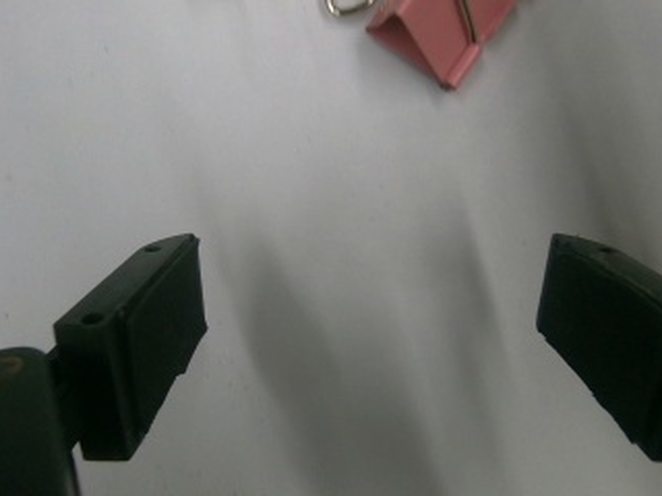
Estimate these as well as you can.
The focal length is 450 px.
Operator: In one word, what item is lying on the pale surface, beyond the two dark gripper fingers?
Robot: Clip
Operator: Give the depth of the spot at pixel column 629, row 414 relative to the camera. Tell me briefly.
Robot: Somewhere near 71 mm.
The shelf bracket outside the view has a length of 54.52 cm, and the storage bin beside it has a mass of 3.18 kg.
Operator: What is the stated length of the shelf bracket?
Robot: 54.52 cm
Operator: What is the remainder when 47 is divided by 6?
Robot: The remainder is 5.
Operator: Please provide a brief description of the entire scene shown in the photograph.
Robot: The photograph shows a plain, pale surface with soft shadows falling across it. A pink binder clip with metal handles is partly visible at the top edge. Two dark gripper fingers extend into view from the left and right sides.
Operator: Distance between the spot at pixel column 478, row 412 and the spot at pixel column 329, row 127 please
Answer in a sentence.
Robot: I get 89 mm.
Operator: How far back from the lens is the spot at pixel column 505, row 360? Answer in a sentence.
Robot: I'd estimate 124 mm.
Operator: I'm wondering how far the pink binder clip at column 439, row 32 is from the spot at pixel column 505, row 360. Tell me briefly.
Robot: approx 87 mm
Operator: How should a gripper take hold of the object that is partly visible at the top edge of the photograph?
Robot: Center the open fingers over the binder clip and close them gently on opposite sides of its body.
